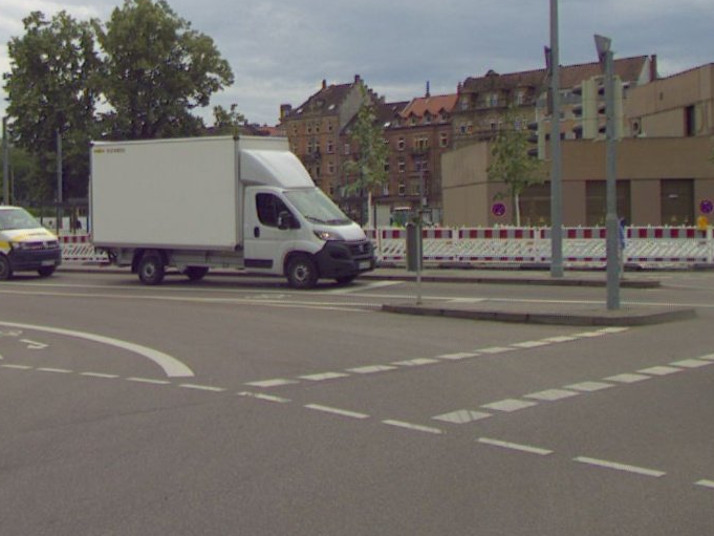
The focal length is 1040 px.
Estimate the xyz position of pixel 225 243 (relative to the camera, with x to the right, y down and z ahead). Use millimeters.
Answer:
(-2839, -497, 22668)

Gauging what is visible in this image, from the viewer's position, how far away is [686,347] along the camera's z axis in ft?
40.7

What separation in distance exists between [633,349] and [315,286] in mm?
10897

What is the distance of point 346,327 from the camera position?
14831mm

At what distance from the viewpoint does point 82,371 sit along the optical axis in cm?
994

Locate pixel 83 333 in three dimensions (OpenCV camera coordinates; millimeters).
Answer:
(-3902, 936, 14690)

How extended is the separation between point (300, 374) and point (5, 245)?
60.6 ft

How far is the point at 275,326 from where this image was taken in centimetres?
1514

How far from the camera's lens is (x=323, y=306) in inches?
714

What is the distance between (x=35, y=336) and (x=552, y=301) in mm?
8621

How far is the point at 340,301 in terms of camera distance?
1924cm

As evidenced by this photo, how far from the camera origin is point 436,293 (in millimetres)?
20719

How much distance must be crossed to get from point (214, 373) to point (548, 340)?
15.2 feet

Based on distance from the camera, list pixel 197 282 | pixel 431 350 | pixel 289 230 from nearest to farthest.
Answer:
pixel 431 350 < pixel 289 230 < pixel 197 282

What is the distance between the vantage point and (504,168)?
40.8m

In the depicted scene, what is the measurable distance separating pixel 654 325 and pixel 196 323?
242 inches

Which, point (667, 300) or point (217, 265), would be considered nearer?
point (667, 300)

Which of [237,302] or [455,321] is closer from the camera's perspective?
[455,321]

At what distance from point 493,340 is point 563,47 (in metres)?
11.4

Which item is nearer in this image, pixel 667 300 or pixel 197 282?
pixel 667 300

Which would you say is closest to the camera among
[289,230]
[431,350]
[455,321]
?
[431,350]

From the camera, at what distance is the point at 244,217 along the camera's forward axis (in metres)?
22.6

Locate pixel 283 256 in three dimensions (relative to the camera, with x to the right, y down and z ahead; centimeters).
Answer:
(-156, -22, 2218)
